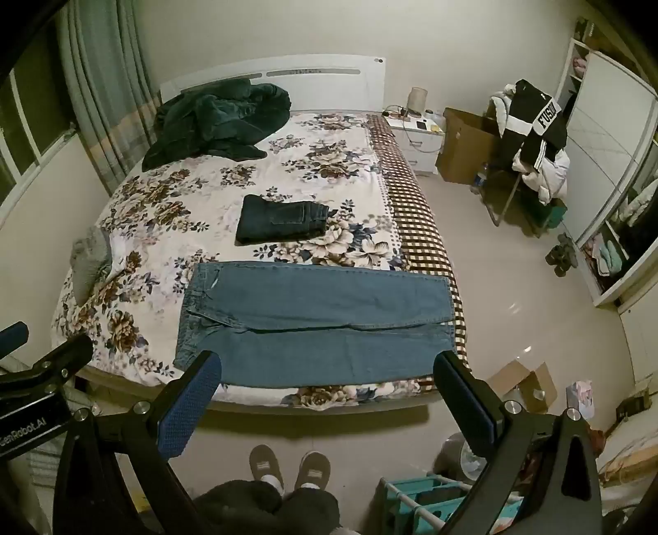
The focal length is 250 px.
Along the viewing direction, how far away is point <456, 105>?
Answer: approximately 1.47m
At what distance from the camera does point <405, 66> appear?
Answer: approximately 1.26m
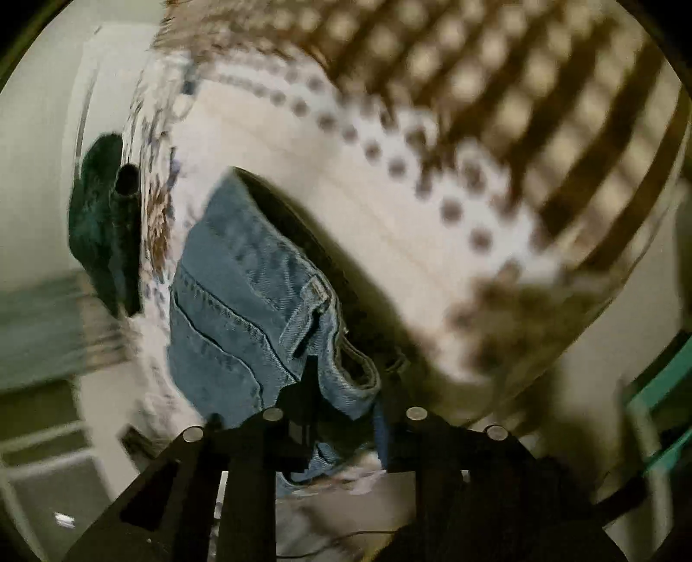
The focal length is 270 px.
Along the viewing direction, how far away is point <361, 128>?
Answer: approximately 0.11m
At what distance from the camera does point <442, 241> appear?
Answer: approximately 0.10m
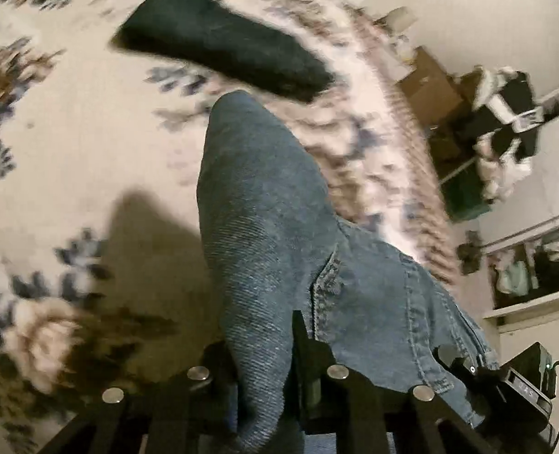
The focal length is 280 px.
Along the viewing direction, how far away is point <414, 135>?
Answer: approximately 0.67m
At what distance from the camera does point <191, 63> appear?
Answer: approximately 0.33m
